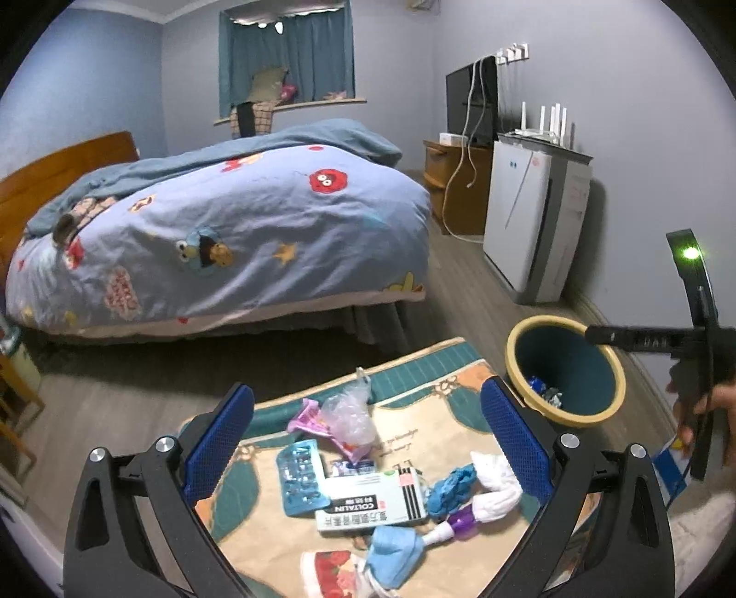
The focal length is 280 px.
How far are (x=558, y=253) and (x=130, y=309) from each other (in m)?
1.392

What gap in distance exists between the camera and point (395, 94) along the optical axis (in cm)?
233.2

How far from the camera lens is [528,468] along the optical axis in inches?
2.60

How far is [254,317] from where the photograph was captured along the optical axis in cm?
58.0

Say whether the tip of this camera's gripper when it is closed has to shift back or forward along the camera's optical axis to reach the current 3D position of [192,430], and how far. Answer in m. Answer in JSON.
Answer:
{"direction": "back", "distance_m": 0.059}

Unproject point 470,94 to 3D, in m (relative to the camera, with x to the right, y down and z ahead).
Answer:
(0.503, -1.033, 1.053)

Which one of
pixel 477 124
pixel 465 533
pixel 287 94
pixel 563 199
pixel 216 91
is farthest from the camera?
pixel 287 94

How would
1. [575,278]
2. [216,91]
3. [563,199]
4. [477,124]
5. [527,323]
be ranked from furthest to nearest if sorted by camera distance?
1. [216,91]
2. [477,124]
3. [575,278]
4. [563,199]
5. [527,323]

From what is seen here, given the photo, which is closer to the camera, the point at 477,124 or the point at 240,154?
the point at 240,154

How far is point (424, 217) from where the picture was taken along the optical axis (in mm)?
529

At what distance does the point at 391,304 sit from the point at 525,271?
0.588m

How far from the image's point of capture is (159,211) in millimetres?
539

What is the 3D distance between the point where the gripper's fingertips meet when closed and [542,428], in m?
0.081

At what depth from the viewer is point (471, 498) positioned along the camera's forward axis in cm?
28.0

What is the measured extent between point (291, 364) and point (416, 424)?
0.495 metres

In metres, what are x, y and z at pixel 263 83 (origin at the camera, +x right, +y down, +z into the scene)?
(-1.242, -2.601, 2.419)

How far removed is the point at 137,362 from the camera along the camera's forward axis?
0.753 metres

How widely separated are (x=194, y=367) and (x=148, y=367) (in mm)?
211

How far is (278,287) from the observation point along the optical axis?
548 mm

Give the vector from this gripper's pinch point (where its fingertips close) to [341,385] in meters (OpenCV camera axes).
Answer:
(-0.043, 0.095, 0.305)

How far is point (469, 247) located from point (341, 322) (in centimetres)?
99.7

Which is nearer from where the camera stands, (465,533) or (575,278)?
(465,533)

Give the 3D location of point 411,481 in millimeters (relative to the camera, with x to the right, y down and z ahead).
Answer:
(53, 218, 295)

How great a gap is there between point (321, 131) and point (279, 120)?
7.909 ft

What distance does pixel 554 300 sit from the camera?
98.1cm

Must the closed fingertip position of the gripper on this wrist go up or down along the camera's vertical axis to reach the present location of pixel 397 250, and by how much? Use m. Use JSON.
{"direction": "up", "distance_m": 0.130}

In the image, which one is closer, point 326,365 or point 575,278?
point 326,365
